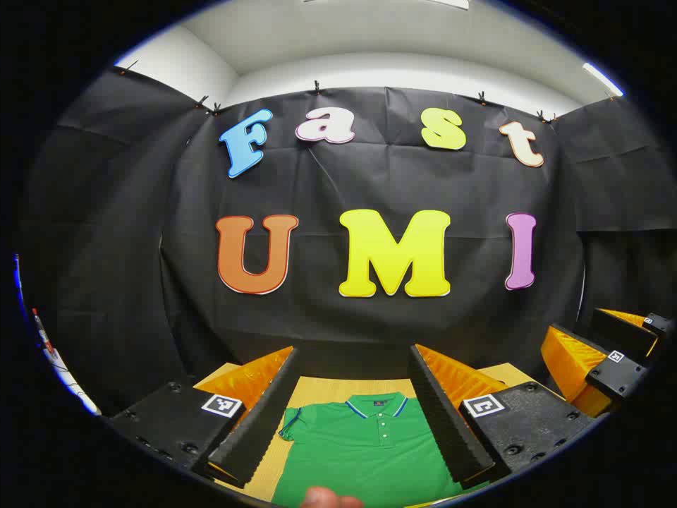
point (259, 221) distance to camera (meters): 0.41
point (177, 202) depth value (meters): 0.42
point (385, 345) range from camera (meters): 0.38
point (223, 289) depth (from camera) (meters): 0.41
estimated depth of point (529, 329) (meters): 0.35
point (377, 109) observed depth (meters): 0.40
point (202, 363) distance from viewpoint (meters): 0.40
